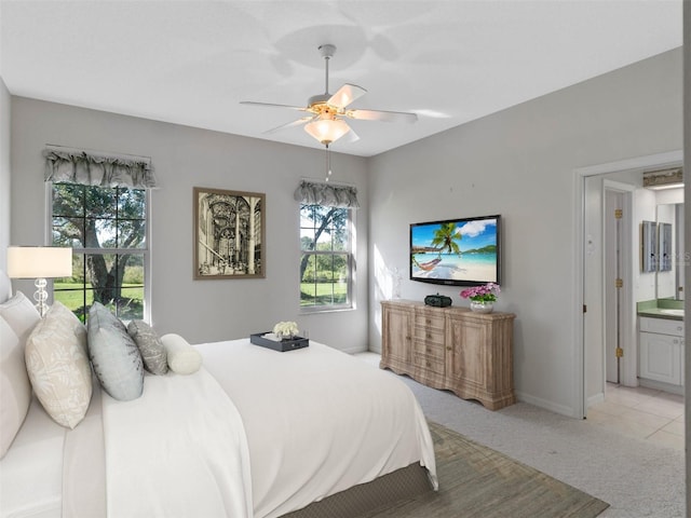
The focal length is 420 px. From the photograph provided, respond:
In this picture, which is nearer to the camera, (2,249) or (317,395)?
(317,395)

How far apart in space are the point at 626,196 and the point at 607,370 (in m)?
1.79

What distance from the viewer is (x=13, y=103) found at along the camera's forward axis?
3.67 metres

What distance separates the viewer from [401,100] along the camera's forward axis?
374 centimetres

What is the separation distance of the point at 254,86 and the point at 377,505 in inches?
123

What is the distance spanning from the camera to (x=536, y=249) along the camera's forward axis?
3.80m

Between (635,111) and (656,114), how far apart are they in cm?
15

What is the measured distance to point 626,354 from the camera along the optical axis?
4.19 meters

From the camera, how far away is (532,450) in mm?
2893

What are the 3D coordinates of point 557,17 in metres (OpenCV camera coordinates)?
(1.26, -1.43, 2.48)

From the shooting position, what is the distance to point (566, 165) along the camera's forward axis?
11.7 feet

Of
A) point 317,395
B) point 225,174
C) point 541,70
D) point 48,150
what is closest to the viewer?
point 317,395

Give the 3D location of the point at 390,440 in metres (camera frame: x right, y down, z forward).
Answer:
(0.23, 0.93, 2.14)

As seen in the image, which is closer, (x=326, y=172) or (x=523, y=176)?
(x=523, y=176)

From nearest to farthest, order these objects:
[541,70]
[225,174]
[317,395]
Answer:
[317,395] < [541,70] < [225,174]

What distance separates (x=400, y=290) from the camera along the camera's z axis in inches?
213

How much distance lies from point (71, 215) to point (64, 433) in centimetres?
306

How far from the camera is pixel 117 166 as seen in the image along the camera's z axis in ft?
13.4

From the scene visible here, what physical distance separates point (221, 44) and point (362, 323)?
4.00 meters

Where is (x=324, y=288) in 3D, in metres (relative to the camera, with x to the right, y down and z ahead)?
(-0.28, 0.40, 5.62)

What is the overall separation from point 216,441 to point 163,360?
2.63 ft

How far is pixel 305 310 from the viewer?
536 cm

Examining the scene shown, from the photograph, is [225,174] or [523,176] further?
[225,174]
